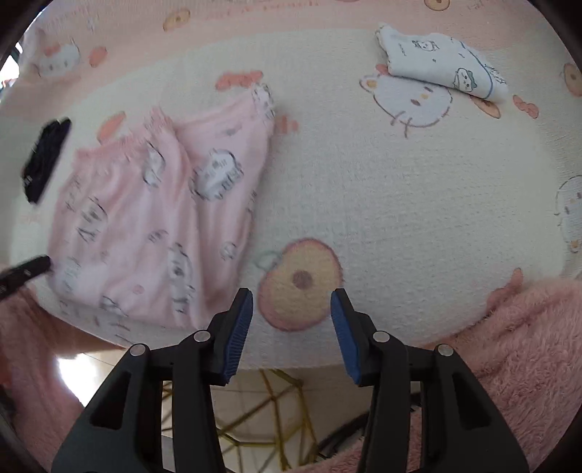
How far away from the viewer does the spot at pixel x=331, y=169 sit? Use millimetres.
181

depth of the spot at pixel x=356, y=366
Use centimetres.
6.7

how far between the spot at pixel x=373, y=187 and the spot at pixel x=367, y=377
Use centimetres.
14.9

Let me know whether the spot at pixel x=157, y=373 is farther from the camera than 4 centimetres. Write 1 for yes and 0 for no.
1

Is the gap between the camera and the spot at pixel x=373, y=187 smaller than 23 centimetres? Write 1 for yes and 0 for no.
1

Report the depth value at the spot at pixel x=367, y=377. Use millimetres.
62

